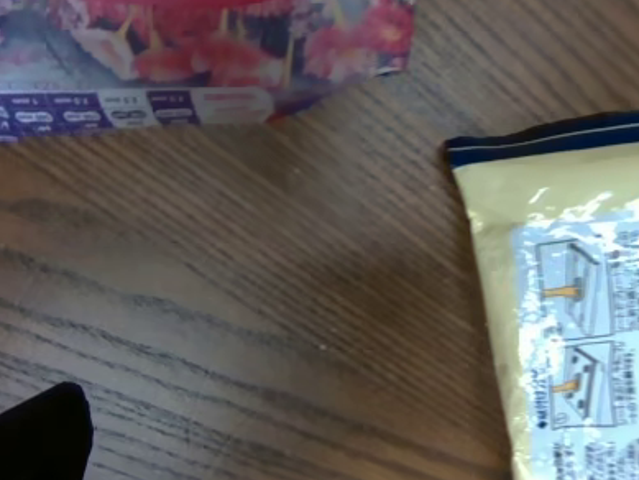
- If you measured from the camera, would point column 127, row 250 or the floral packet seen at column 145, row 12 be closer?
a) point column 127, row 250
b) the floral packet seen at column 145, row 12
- b
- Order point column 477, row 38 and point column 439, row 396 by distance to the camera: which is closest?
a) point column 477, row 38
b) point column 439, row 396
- a
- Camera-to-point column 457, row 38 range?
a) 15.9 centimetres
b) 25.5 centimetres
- a
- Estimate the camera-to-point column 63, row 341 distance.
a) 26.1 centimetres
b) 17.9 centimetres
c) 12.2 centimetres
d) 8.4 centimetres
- b
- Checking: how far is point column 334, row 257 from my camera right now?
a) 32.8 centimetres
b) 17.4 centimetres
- b
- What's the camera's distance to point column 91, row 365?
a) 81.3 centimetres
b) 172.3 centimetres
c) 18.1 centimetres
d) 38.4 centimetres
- c
